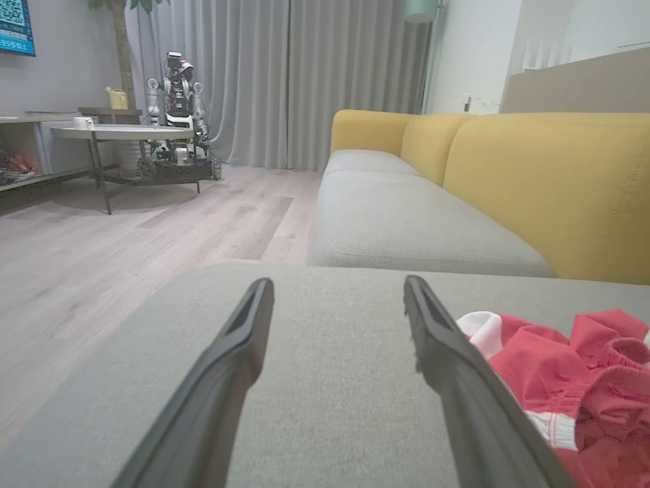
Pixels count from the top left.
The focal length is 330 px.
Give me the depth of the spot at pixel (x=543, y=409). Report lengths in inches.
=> around 8.7 inches
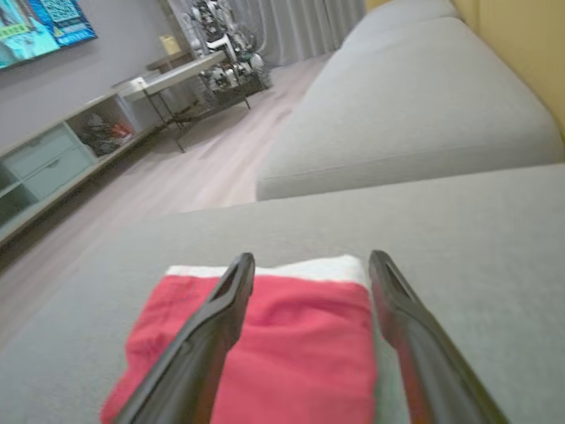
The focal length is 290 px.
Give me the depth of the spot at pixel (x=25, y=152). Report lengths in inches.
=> around 72.0 inches
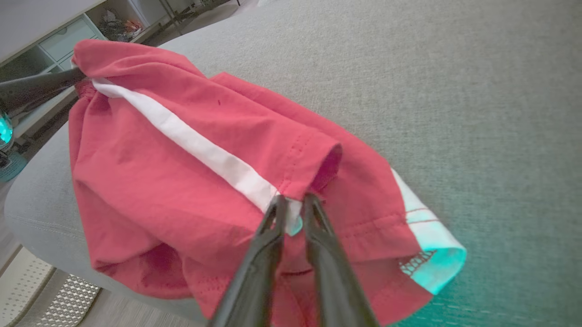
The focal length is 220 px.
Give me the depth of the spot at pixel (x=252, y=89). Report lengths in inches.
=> around 6.0 inches
